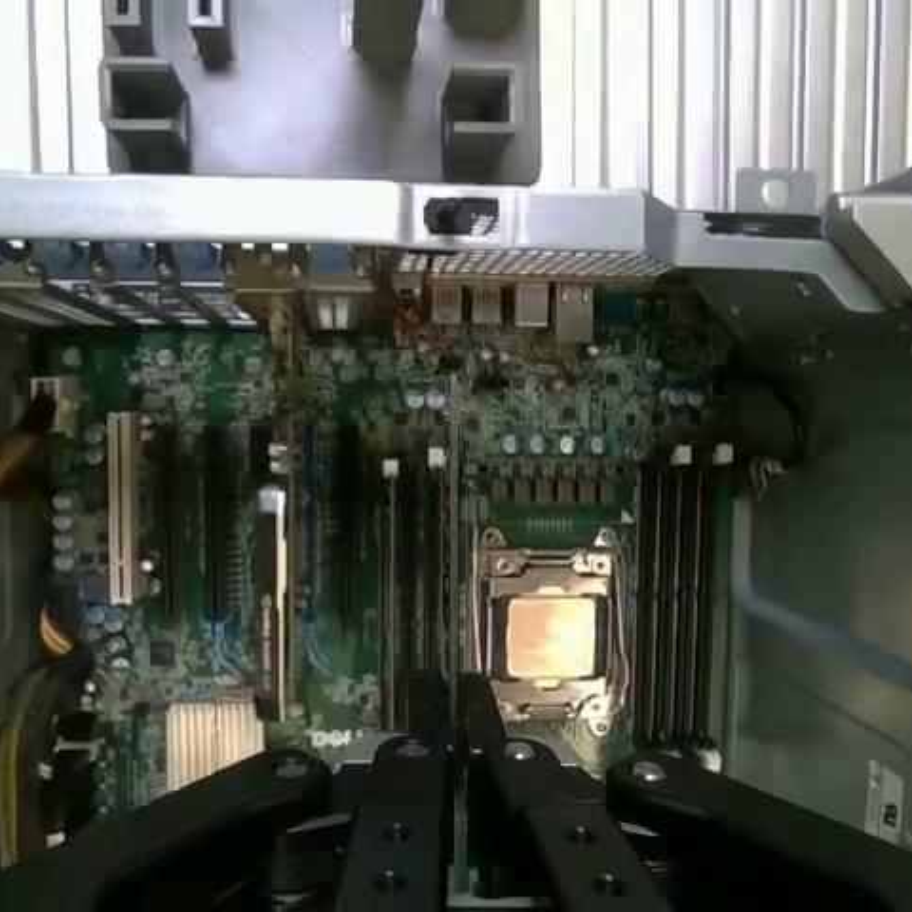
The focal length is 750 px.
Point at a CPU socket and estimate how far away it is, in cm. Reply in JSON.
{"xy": [542, 607], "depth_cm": 35.4}
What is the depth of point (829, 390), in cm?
29.2
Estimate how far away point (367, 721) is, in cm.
35.7
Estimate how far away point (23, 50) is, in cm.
34.5
